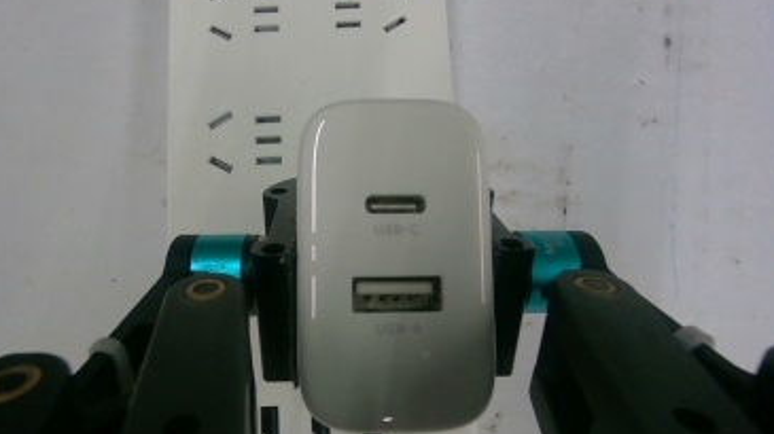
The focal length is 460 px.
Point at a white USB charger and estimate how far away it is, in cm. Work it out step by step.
Location: (393, 265)
Opposite edges: (396, 100), (396, 430)
Size in the image = 430 - 100 = 330 px
True size ≈ 5.9 cm
Distance from the camera = focal length * true size / size in the image = 460 * 5.9 / 330 = 8.2 cm
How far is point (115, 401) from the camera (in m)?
0.064
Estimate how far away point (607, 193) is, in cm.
16.2
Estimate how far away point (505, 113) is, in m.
0.167
